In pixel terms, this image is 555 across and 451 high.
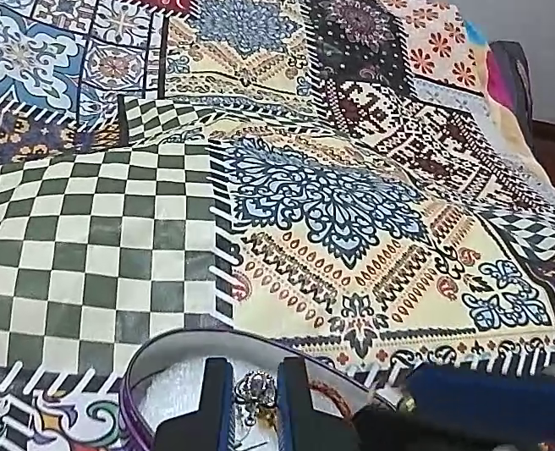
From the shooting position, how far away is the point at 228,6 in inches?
24.10

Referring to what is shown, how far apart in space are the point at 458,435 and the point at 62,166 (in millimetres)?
226

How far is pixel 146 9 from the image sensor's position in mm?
552

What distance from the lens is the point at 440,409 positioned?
15.0 centimetres

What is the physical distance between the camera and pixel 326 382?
0.189 meters

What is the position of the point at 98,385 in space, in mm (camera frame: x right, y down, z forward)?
(-72, 64, 194)

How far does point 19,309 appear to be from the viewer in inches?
7.59

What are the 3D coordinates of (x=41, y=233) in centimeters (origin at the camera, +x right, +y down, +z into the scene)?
(-10.6, 0.3, 21.7)

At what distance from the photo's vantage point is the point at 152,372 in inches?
7.04

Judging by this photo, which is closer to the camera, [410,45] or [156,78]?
[156,78]

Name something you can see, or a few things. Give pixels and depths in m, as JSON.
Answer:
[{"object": "silver earring", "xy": [257, 392], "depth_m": 0.187}]

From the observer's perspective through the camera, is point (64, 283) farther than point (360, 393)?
Yes

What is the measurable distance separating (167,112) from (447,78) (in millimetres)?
429

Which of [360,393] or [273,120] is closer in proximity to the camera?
[360,393]

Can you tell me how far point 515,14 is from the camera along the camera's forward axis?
1.506 meters

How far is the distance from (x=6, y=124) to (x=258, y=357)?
0.325 m

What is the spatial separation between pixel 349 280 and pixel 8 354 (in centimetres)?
15.4

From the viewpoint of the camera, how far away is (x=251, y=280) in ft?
0.769
